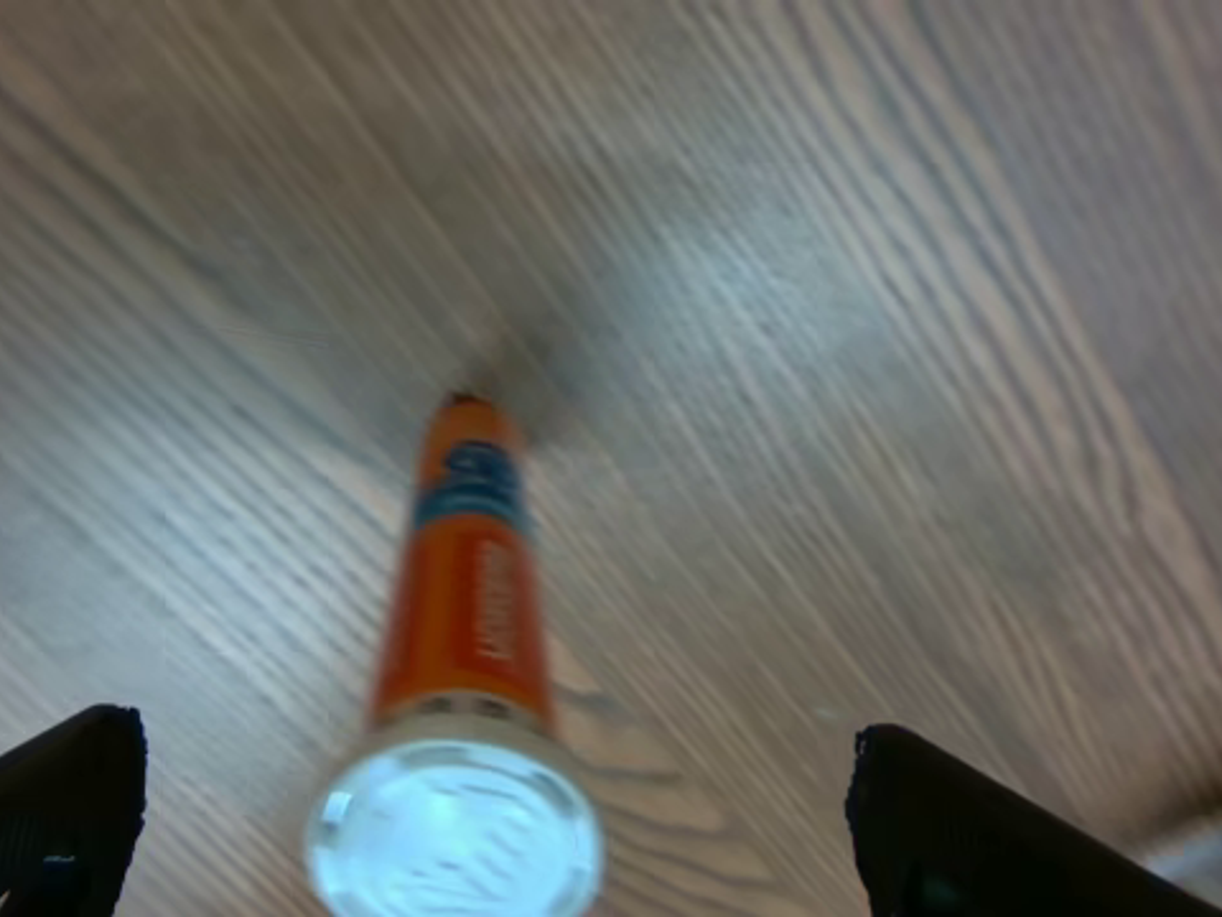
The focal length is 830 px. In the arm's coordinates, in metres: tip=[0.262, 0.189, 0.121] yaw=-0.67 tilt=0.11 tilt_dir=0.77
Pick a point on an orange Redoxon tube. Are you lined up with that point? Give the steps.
Orange Redoxon tube: at (467, 666)
Spot straight below the gripper: (486, 753)
Error right in the image ≈ -0.002 m
Error up in the image ≈ 0.003 m
Image right, in the arm's axes = (cos(yaw), sin(yaw)) = (cos(-0.67), sin(-0.67)) = (0.784, -0.621)
Image up, in the arm's axes = (-sin(yaw), cos(yaw)) = (0.621, 0.784)
Move = error right · image right + error up · image up = -0.002 · (0.784, -0.621) + 0.003 · (0.621, 0.784) = (0.000, 0.004) m
Target = tip + move = (0.262, 0.189) + (0.000, 0.004) = (0.262, 0.193) m
Distance to move = √(0.000² + 0.004²) = 0.004 m
Lined up (within 0.02 m)? 0.004 < 0.02, so yes
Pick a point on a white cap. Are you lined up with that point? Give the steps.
White cap: at (454, 824)
Spot straight below the gripper: (486, 753)
Error right in the image ≈ -0.004 m
Error up in the image ≈ -0.007 m
Image right, in the arm's axes = (cos(yaw), sin(yaw)) = (cos(-0.67), sin(-0.67)) = (0.784, -0.621)
Image up, in the arm's axes = (-sin(yaw), cos(yaw)) = (0.621, 0.784)
Move = error right · image right + error up · image up = -0.004 · (0.784, -0.621) + (-0.007) · (0.621, 0.784) = (-0.007, -0.003) m
Target = tip + move = (0.262, 0.189) + (-0.007, -0.003) = (0.255, 0.186) m
Distance to move = √((-0.007)² + (-0.003)²) = 0.008 m
Lined up (within 0.02 m)? 0.008 < 0.02, so yes
